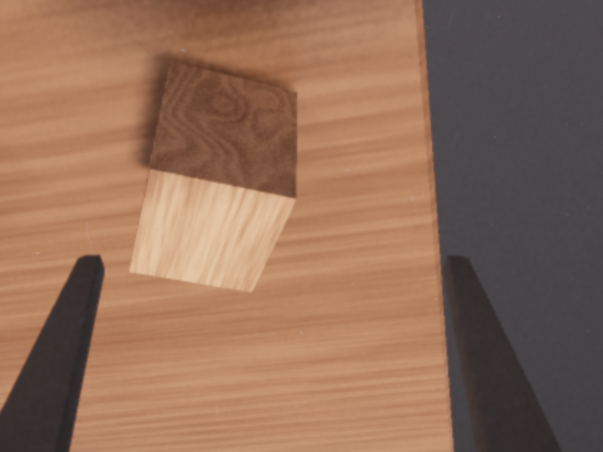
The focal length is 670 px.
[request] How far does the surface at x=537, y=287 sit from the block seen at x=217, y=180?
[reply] 137.6 cm
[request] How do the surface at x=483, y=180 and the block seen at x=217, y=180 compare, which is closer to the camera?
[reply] The block seen at x=217, y=180
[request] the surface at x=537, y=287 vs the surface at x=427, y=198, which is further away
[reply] The surface at x=537, y=287
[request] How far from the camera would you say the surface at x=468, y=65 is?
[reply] 96.2 cm
